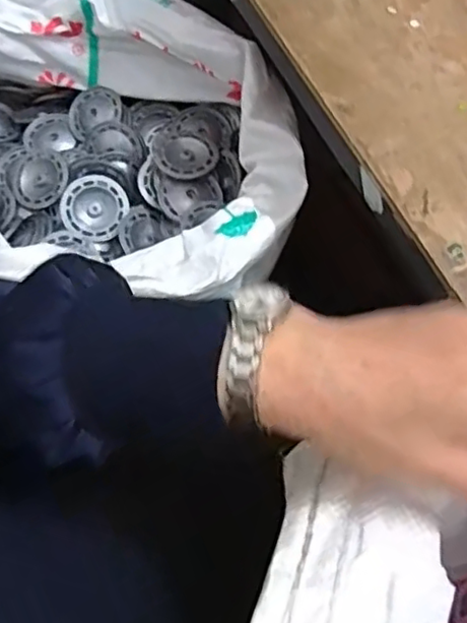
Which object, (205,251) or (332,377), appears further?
(205,251)

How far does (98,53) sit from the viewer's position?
1.955 ft

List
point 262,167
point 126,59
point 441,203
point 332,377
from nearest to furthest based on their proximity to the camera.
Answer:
point 332,377 → point 441,203 → point 262,167 → point 126,59

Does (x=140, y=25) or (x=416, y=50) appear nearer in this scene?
(x=416, y=50)

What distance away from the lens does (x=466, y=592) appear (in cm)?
69.0

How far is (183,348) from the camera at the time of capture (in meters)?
0.30

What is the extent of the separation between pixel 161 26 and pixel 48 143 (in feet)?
0.56

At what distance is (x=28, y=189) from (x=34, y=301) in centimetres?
34.5

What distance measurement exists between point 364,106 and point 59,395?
23.7cm

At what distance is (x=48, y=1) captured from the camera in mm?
567

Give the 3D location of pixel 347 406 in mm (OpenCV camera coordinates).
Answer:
(44, 35, 249)

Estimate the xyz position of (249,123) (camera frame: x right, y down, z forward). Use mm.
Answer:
(12, -143, 473)

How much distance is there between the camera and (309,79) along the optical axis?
379 millimetres

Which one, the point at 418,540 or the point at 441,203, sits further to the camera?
the point at 441,203

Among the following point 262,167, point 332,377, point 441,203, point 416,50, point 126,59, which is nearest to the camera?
point 332,377

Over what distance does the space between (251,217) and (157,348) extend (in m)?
0.17

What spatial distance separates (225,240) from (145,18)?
24.1 cm

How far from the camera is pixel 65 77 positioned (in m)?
0.62

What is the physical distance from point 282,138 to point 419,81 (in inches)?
4.49

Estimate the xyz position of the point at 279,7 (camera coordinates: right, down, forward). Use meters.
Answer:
(0.030, -0.200, 0.401)

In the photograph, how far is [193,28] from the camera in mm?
513

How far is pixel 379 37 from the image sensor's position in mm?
393

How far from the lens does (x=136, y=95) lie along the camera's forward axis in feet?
2.02
